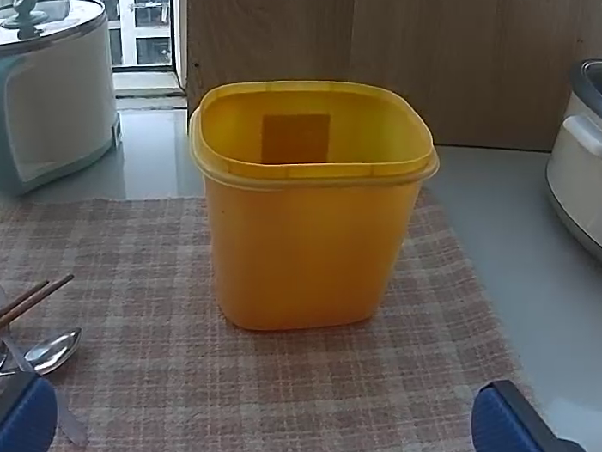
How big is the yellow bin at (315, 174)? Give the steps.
Real size ≈ 17.2 cm
Edges: (308, 81), (327, 325)
Size in pixels = √((327 − 308)² + (325 − 81)²) = 245 px
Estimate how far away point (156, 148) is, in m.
0.568
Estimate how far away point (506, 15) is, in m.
0.526
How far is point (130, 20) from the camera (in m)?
0.638
